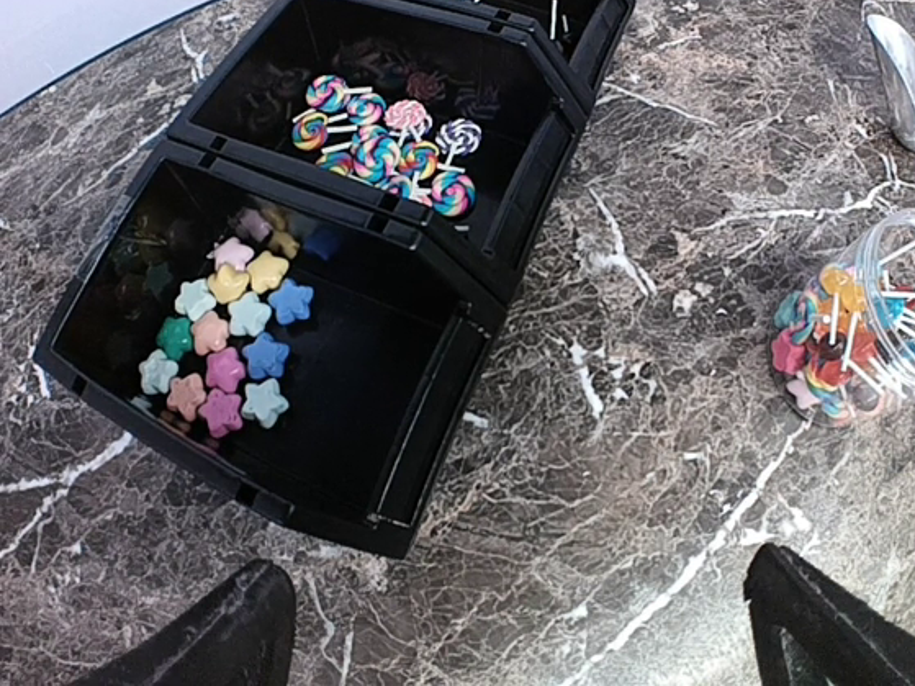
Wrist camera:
[request] From the camera's perspective, if the gripper moves sideways to knock the metal scoop near column 914, row 97 aside, is the gripper side closest to the metal scoop near column 914, row 97 its right or left?
[reply] Right.
[request] Which side of the image, right or left, is farther from the metal scoop near column 914, row 97?
[reply] Left.
